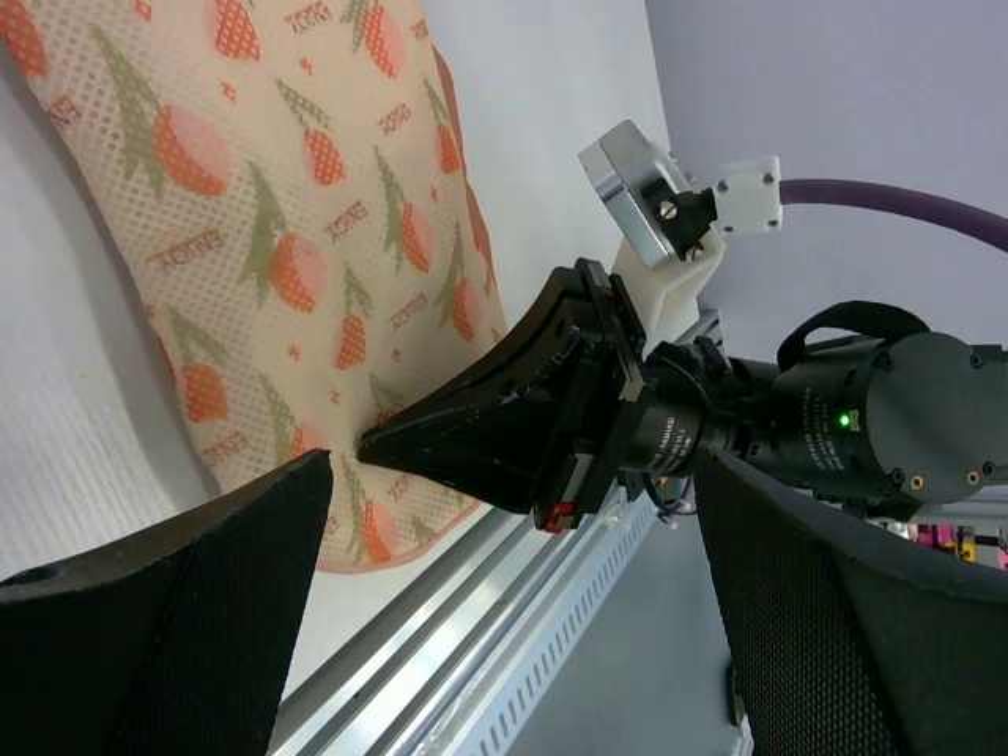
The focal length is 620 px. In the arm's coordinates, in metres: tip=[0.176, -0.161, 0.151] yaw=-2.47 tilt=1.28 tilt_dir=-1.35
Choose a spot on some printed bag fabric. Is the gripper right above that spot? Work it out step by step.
Printed bag fabric: pixel (268, 145)
Where the gripper would land: (223, 466)
Error right in the image ≈ -0.005 m (as if seen from straight overhead; perspective puts the point's pixel right of the landing spot)
Error up in the image ≈ 0.114 m
Image right, in the arm's axes = (cos(yaw), sin(yaw)) = (cos(-2.47), sin(-2.47)) = (-0.783, -0.622)
Image up, in the arm's axes = (-sin(yaw), cos(yaw)) = (0.622, -0.783)
Move = error right × image right + error up × image up = -0.005 × (-0.783, -0.622) + 0.114 × (0.622, -0.783) = (0.075, -0.086) m
New position = tip + move = (0.176, -0.161) + (0.075, -0.086) = (0.251, -0.247) m
Distance to move = √(0.075² + (-0.086)²) = 0.114 m
Lined up (within 0.02 m)? 0.114 ≥ 0.02, so no
